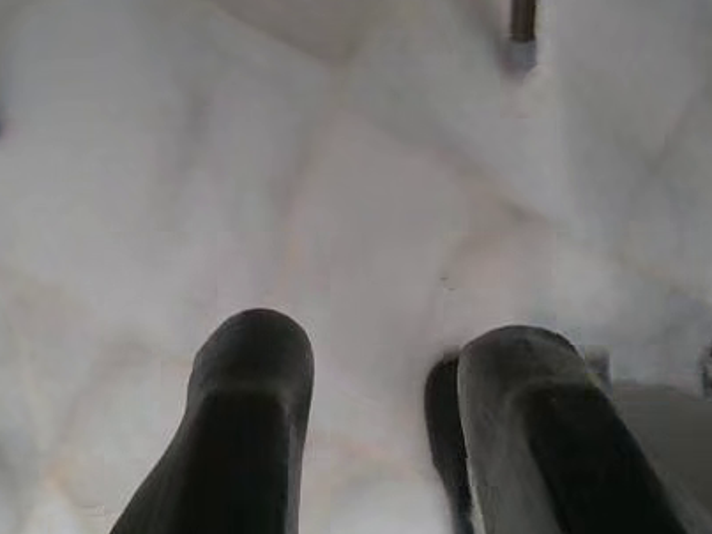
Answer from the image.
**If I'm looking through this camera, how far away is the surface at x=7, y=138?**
621 mm

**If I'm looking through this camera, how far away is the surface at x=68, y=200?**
618 mm

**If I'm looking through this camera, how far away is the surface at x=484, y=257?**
616 mm

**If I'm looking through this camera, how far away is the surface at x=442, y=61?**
624 mm

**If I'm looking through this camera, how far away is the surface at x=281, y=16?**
628 mm

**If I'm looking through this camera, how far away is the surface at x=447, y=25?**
626 mm

